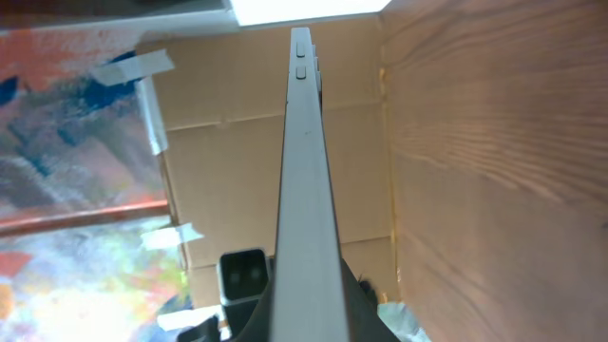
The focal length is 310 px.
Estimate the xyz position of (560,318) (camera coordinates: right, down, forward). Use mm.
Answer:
(301, 173, 354)

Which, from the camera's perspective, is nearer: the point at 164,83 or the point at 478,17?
the point at 478,17

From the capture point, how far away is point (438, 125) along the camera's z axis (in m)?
0.561

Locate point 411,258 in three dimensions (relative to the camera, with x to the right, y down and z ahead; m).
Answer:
(0.280, 0.226, 0.778)

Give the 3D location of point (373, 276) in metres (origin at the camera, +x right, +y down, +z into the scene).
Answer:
(0.214, 0.316, 0.905)

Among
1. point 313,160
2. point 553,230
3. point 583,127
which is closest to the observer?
point 313,160

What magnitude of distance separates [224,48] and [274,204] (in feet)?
1.390

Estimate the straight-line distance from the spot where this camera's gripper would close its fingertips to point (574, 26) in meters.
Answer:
0.367

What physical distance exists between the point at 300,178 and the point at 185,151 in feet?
2.537

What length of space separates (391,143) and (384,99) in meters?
0.118

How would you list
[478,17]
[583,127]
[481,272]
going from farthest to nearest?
[481,272]
[478,17]
[583,127]

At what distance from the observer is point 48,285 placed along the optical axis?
0.831 metres

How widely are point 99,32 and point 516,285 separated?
3.256ft

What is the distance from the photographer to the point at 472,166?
18.73 inches

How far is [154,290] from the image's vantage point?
85.6 centimetres

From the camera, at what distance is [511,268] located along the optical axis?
42.2 centimetres

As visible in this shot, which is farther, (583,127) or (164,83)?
(164,83)

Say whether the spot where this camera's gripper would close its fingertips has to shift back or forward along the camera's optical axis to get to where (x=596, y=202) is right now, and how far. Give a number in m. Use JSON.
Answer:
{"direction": "forward", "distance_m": 0.200}

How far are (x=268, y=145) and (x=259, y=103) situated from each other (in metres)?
0.113

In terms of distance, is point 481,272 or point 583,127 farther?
point 481,272

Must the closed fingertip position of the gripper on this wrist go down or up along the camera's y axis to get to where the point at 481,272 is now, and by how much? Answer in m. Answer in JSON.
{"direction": "down", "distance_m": 0.131}

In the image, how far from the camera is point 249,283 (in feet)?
0.851

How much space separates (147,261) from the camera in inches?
33.16

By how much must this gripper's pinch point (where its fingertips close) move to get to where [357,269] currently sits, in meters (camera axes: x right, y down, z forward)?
(0.165, 0.256, 0.802)

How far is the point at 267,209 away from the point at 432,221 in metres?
0.419

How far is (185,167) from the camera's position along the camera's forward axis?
31.95 inches

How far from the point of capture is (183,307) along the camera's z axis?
871 mm
